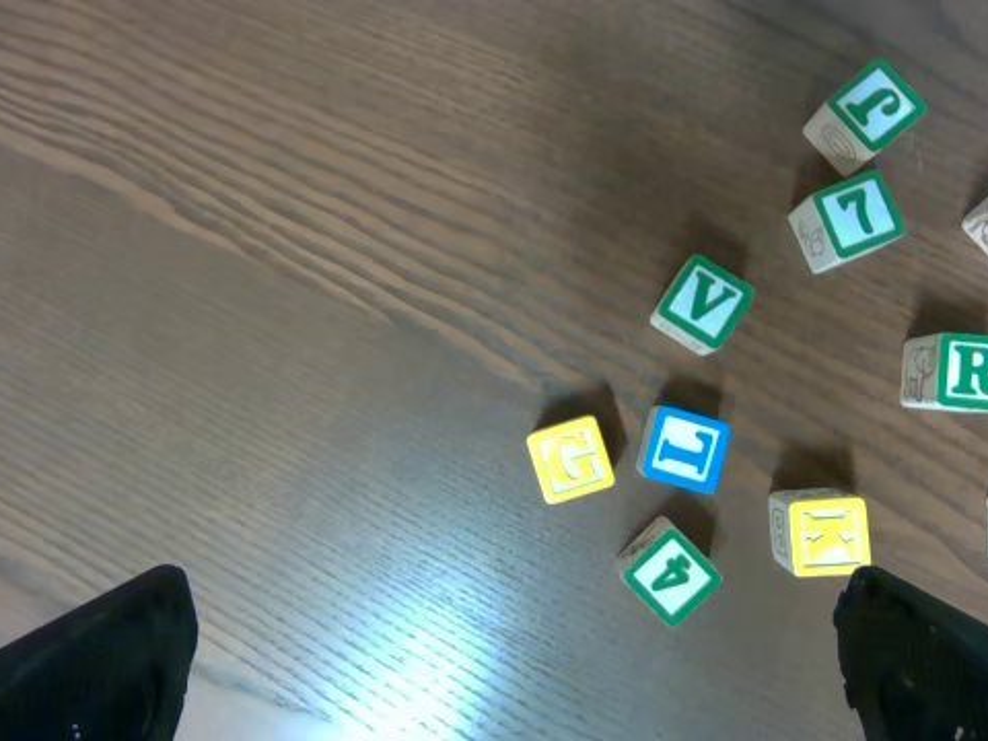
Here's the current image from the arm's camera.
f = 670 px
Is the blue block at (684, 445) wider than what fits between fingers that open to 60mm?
No
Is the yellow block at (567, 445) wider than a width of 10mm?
Yes
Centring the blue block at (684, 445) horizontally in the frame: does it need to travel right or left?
left
